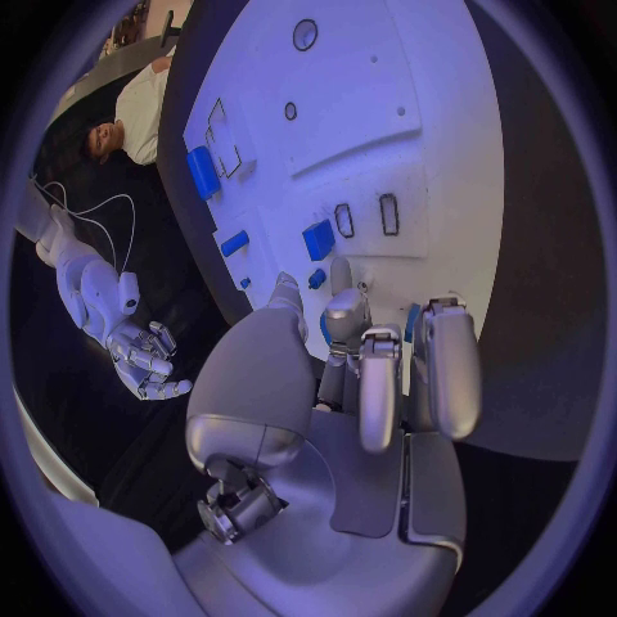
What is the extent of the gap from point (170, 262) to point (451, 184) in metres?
1.010

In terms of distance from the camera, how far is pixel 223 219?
254mm

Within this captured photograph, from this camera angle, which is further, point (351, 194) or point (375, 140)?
point (351, 194)

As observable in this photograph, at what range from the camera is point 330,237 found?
5.63 inches

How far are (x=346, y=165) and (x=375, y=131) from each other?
0.033 metres

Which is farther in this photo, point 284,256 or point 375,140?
point 284,256

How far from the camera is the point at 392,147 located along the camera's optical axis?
8.8 centimetres

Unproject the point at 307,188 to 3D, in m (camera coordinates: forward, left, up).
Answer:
(0.141, 0.003, 0.087)

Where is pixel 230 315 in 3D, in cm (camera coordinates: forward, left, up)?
(51.3, 25.2, -1.3)

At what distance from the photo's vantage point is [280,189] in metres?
0.161

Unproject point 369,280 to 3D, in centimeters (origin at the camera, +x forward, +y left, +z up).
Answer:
(15.4, -5.3, 2.2)

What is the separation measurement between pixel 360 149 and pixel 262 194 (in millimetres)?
119

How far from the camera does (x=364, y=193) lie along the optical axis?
0.111 m

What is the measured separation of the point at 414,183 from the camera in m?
0.089

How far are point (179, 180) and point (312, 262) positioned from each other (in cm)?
41.1

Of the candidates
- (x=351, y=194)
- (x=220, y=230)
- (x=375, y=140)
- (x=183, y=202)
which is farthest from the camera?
(x=183, y=202)

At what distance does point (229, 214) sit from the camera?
23.8 centimetres

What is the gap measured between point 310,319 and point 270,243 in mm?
98

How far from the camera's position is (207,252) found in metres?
0.389

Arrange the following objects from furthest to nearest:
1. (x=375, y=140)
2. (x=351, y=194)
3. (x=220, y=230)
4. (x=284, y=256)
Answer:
1. (x=220, y=230)
2. (x=284, y=256)
3. (x=351, y=194)
4. (x=375, y=140)

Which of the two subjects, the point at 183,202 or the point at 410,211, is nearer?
the point at 410,211

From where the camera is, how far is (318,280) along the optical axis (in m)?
0.182

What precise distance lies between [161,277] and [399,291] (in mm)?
990
